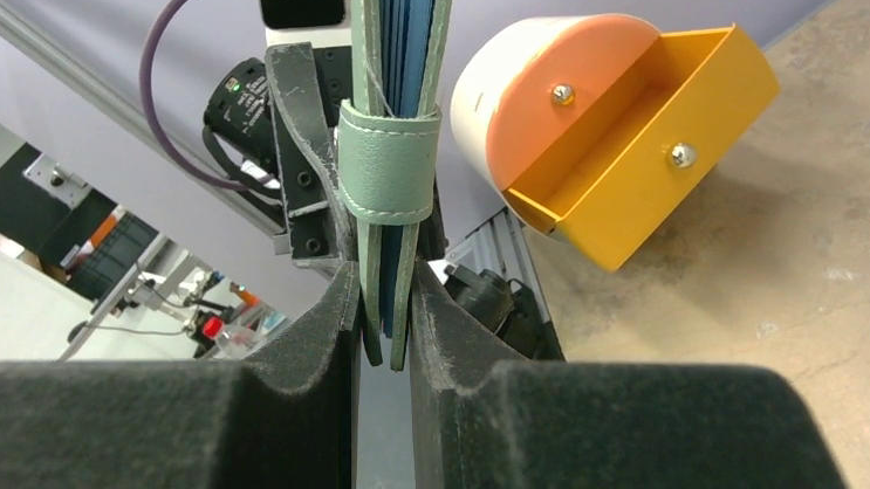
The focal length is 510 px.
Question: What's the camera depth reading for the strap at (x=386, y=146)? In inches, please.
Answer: 4in.

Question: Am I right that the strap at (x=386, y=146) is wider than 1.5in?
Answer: No.

